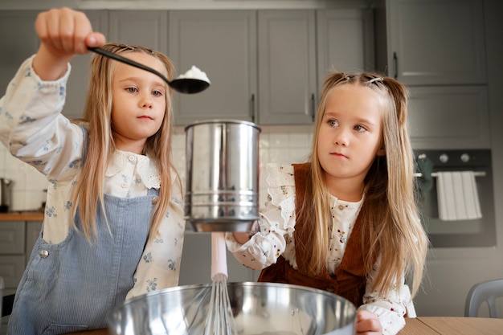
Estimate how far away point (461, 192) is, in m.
2.047
